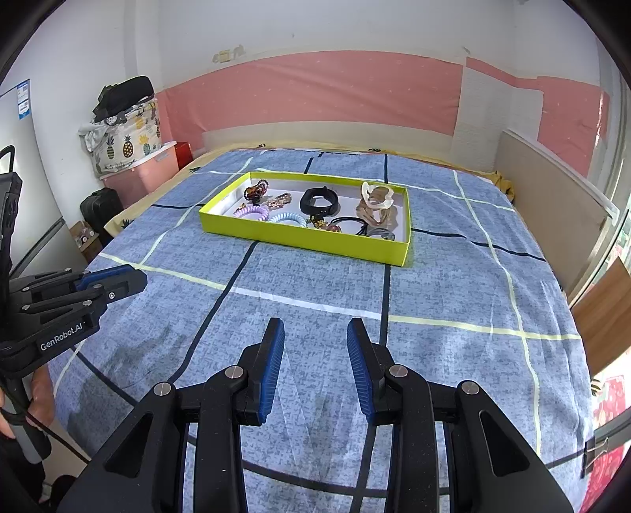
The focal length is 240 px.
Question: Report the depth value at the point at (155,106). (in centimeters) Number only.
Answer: 101.8

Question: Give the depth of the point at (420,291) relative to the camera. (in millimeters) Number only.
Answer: 238

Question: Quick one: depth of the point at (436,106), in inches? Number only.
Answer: 40.3

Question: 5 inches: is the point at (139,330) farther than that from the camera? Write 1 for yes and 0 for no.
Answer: 1

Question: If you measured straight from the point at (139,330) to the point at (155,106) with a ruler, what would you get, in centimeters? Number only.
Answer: 154.8

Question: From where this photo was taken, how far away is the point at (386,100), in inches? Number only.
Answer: 43.3

